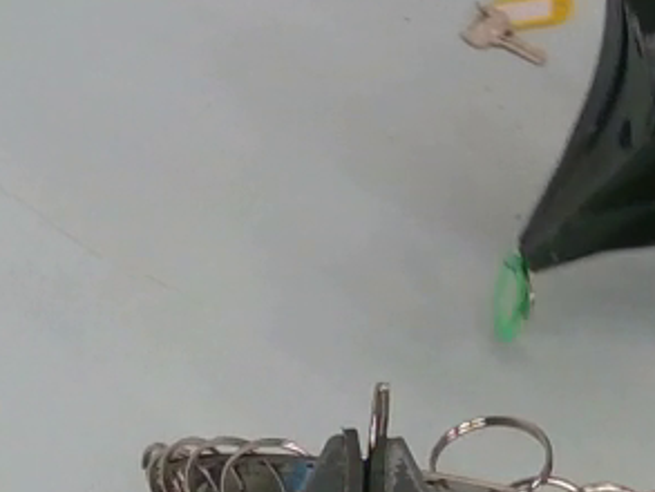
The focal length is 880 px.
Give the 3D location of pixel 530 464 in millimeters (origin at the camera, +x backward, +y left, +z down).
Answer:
(-355, -85, 91)

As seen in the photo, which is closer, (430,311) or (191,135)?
(430,311)

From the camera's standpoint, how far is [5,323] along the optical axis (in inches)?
18.85

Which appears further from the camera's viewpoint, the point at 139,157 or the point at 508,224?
the point at 139,157

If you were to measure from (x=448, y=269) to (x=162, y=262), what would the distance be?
0.507ft

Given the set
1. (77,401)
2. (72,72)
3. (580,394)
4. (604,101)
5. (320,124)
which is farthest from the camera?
(72,72)

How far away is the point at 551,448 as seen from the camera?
35.1cm

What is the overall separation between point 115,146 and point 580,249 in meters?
0.316

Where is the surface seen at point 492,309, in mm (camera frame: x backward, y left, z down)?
(-401, -77, 30)

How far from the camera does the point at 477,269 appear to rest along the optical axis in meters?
0.416

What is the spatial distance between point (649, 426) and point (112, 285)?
0.924ft

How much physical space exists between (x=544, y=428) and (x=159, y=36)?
35.8 centimetres

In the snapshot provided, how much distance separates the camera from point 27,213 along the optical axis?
1.709 feet

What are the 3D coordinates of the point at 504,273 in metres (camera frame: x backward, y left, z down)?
(-0.405, -0.083, 0.013)

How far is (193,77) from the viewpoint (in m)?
0.548

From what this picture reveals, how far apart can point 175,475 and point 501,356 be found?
235 millimetres

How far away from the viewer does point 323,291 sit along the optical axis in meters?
0.433

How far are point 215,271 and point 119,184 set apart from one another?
0.094 metres

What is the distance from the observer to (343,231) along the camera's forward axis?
450 mm

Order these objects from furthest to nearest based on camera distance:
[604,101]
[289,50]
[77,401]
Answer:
[289,50] → [77,401] → [604,101]

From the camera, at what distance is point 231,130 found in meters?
0.513

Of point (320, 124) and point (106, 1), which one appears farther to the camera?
point (106, 1)

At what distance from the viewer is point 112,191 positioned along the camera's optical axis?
0.513m
